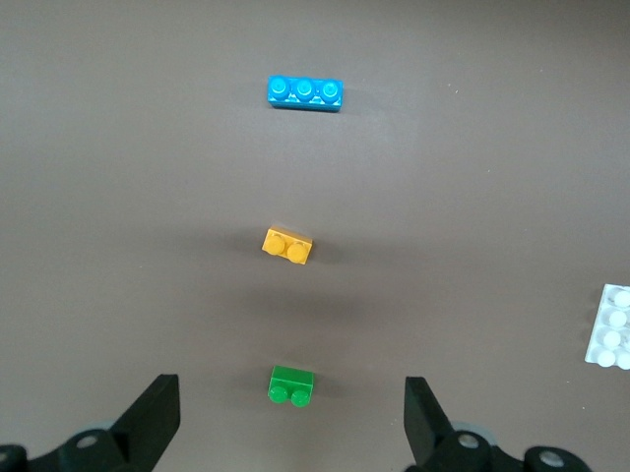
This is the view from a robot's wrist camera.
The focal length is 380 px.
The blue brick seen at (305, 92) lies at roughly 47.5 centimetres from the camera.
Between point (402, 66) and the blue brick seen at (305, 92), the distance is 14.5 centimetres.
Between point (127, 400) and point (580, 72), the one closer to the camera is point (580, 72).
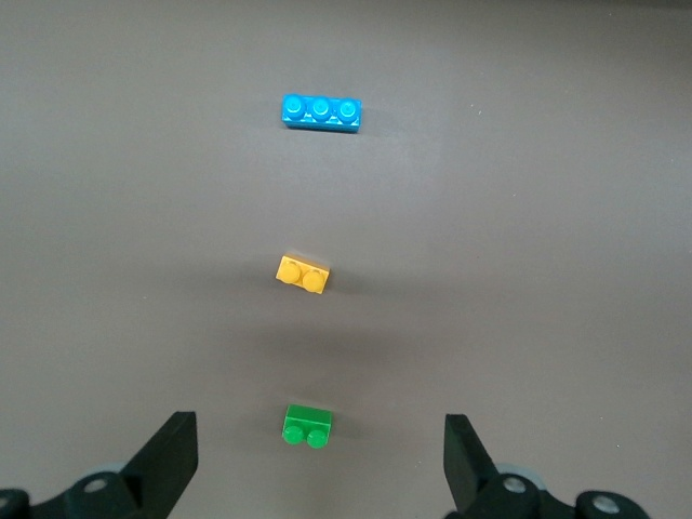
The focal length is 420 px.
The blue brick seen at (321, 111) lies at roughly 49.6 centimetres from the camera.
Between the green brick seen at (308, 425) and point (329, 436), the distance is 6.0 centimetres.
